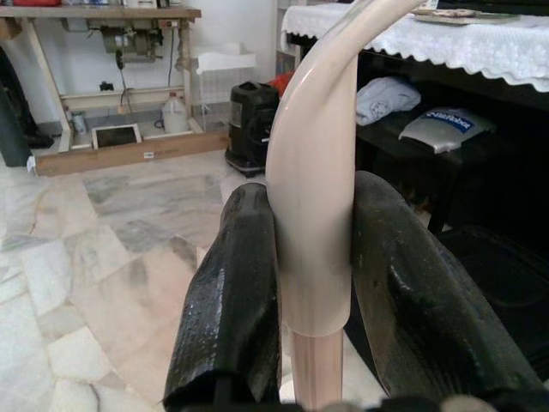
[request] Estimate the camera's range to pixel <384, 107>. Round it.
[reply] 115 cm or so.
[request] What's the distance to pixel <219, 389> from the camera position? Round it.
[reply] Looks like 7 cm.
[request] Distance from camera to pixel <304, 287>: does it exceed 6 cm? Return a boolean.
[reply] True
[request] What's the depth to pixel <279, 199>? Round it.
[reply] That's 8 cm.
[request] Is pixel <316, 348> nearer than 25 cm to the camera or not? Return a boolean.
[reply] True
